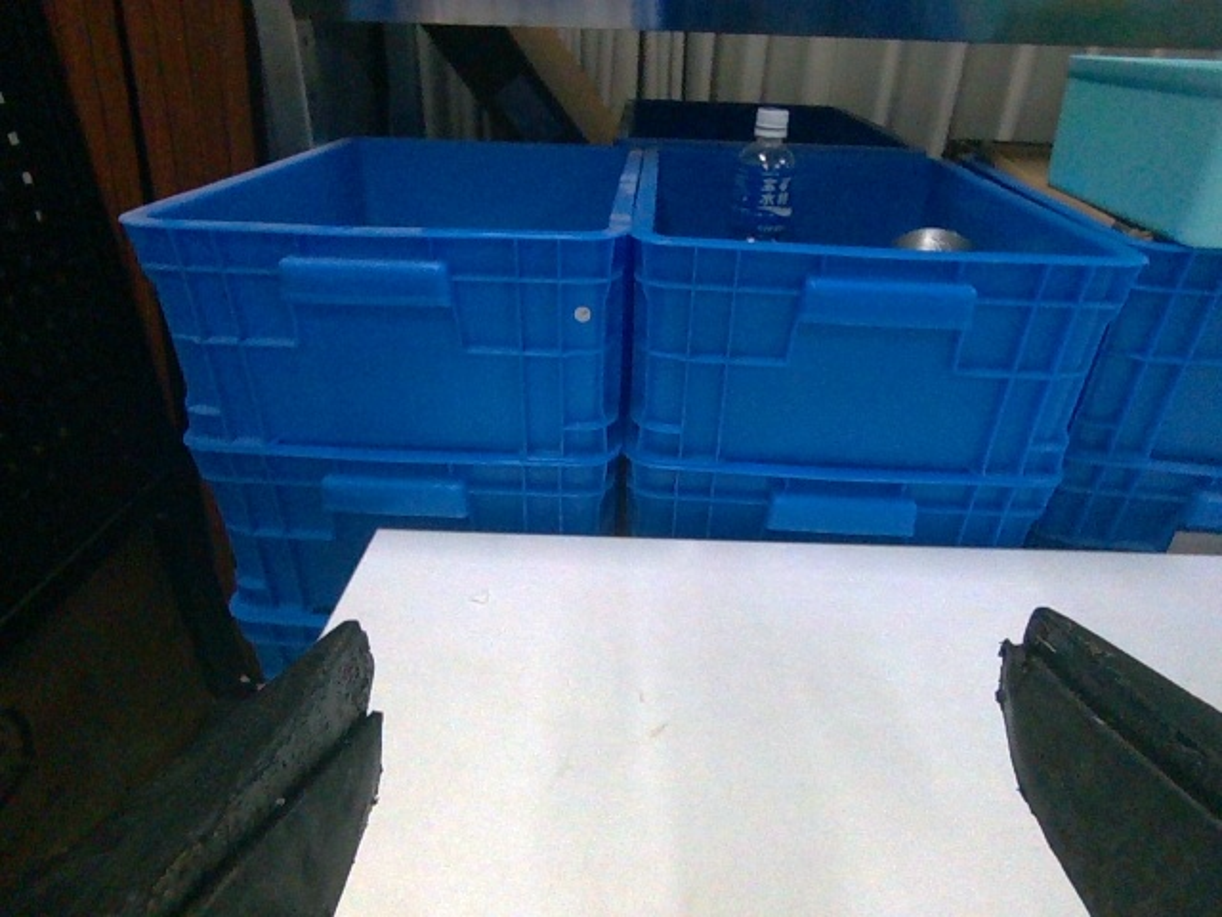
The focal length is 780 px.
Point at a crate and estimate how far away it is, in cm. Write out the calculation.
Position in the image: (388, 295)
Opposite edges: (154, 283), (623, 304)
Apparent span = sqrt((623 - 154)**2 + (304 - 283)**2) = 469 px
Real span ~ 29.8 cm
Distance = focal length * real span / apparent span = 780 * 29.8 / 469 = 49.6 cm
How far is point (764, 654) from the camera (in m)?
0.463
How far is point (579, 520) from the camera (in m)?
0.570
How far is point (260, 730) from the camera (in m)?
0.078
